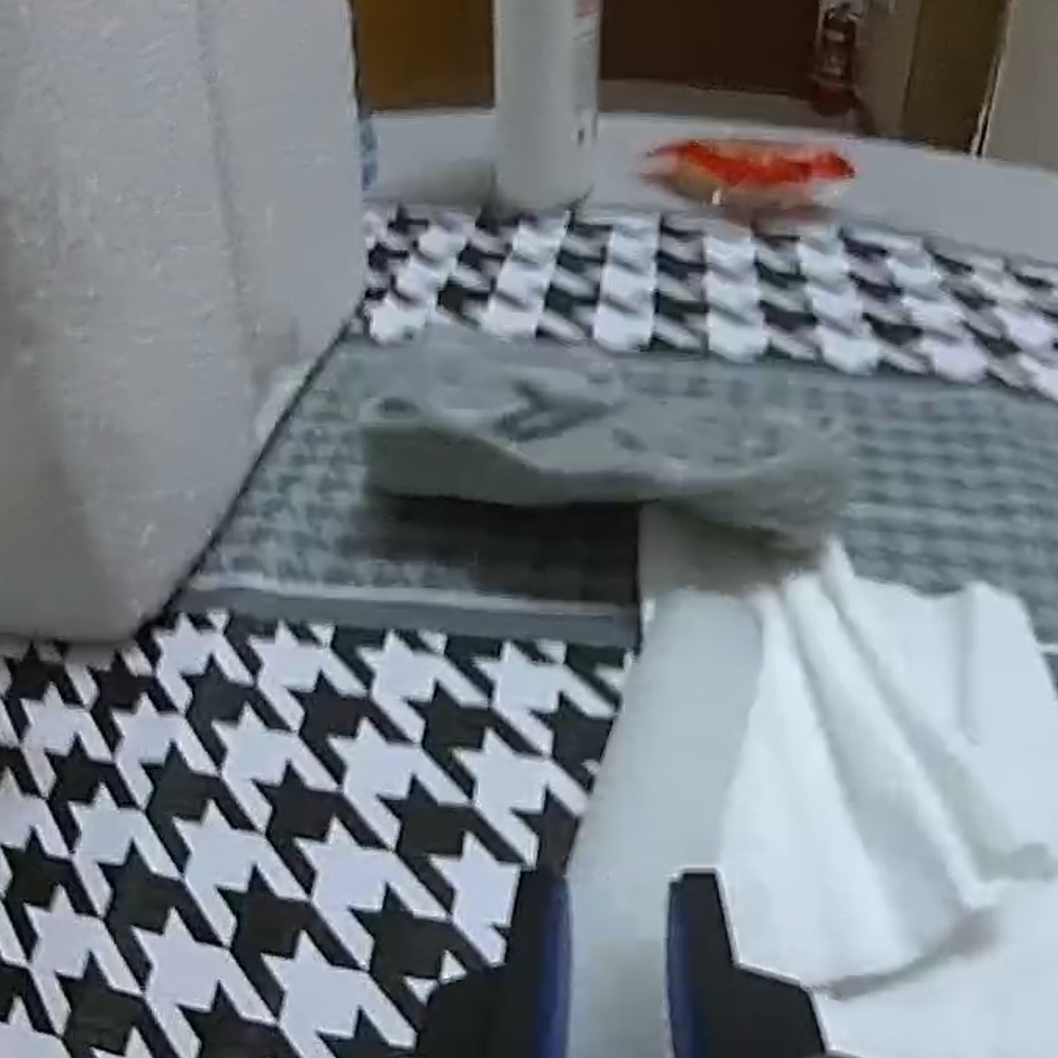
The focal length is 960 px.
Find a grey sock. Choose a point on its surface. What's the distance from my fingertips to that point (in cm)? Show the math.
Where the fingertips would meet: at (622, 915), depth ≈ 12.9 cm
Grey sock: at (469, 416), depth ≈ 19.5 cm
Forward = object depth - fingertip depth = 19.5 - 12.9 = 6.6 cm
Right of the fingertips ≈ -3.1 cm
Down from the fingertips ≈ -8.6 cm
Distance = sqrt(forward^2 + right^2 + down^2) = sqrt(6.6^2 + (-3.1)^2 + (-8.6)^2) = 11.3 cm
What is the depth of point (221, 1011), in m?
0.136
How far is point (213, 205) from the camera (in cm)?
18.0
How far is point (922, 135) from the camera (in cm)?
241.7
